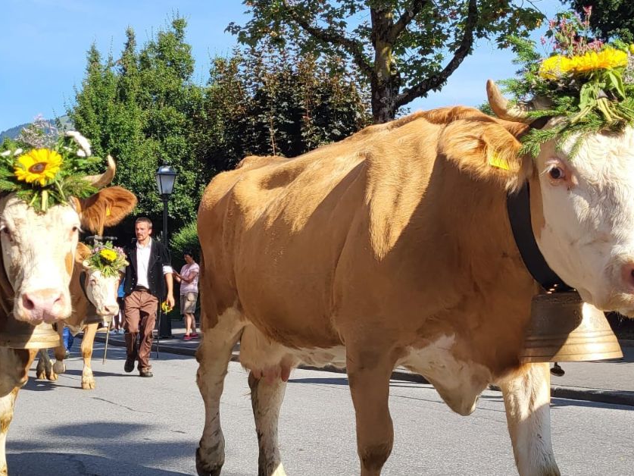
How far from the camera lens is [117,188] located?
16.9ft

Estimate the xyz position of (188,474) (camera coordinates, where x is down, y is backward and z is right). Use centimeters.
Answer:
(155, -584, -84)

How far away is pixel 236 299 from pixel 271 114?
11.6 meters

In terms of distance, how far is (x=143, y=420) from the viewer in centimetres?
828

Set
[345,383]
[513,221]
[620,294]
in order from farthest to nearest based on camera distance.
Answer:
[345,383] → [513,221] → [620,294]

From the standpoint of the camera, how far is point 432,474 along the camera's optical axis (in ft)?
18.5

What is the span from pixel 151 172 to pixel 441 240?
36481 millimetres

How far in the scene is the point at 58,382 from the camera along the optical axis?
1197 cm

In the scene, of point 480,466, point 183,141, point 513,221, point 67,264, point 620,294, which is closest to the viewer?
point 620,294

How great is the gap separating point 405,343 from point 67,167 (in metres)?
2.27

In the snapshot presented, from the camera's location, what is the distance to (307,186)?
480 cm

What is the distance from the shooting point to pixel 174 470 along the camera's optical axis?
19.6 ft

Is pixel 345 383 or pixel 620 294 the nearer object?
pixel 620 294

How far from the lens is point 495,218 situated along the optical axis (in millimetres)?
3558

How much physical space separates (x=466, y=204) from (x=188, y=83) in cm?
4735

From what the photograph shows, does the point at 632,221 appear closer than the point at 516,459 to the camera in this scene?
Yes

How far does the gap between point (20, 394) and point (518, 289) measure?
8214mm

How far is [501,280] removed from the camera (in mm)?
3582

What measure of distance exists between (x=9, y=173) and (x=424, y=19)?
430 inches

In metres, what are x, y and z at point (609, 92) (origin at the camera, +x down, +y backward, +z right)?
(-0.53, -3.29, 1.07)

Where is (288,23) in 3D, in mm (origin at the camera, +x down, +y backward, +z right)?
(-3587, -14930, -482)

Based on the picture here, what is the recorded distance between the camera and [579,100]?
3265 millimetres
